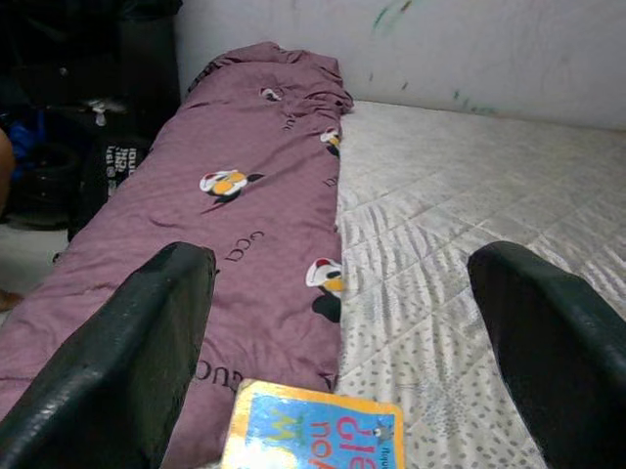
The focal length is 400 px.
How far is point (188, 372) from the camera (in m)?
0.085
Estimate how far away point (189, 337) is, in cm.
8.4
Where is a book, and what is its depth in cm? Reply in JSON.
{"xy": [313, 440], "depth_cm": 40.4}
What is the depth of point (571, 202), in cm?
91.4
